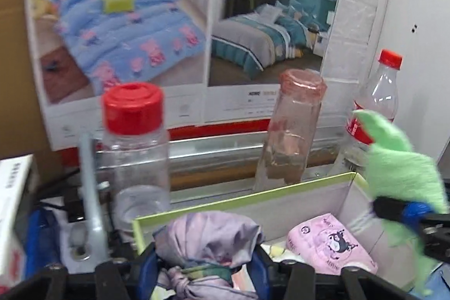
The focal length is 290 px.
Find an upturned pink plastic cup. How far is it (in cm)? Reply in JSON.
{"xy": [295, 130], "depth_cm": 31.4}
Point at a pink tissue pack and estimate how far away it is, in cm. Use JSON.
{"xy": [329, 245], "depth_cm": 31.8}
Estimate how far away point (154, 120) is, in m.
0.239
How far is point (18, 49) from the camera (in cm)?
24.7
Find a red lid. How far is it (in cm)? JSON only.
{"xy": [133, 110], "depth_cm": 21.9}
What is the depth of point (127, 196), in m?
0.284
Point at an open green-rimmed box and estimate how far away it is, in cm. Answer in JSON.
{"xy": [242, 201], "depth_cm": 29.4}
